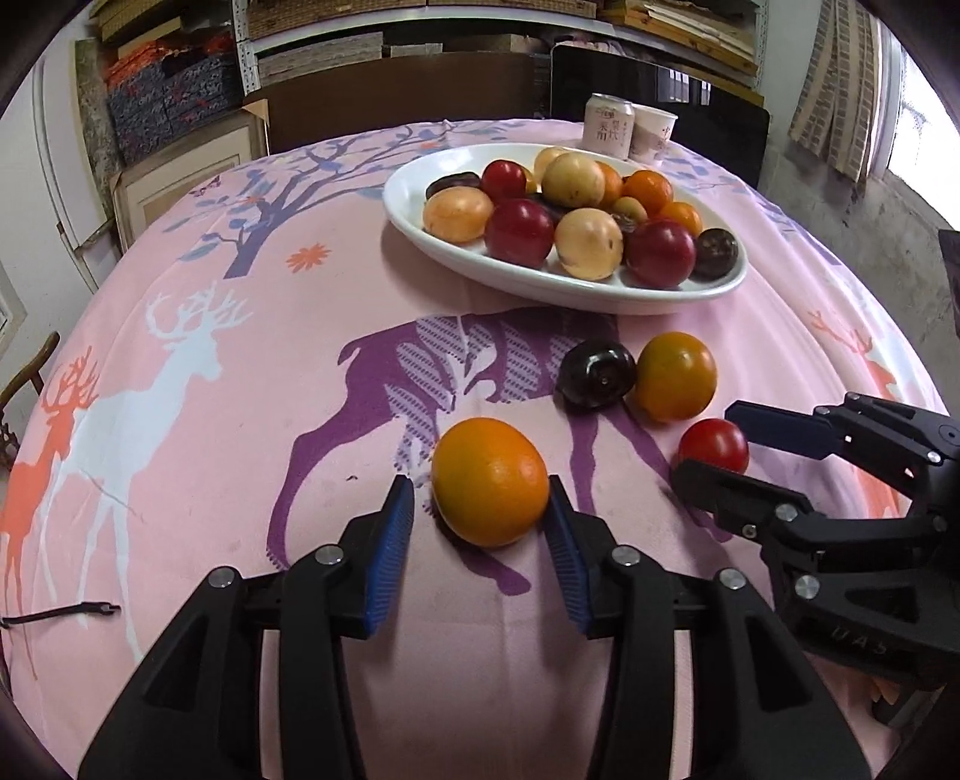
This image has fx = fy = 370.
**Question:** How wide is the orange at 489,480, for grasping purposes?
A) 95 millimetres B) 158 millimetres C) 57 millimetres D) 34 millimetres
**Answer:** D

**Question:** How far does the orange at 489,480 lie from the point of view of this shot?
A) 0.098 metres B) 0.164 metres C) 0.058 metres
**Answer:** A

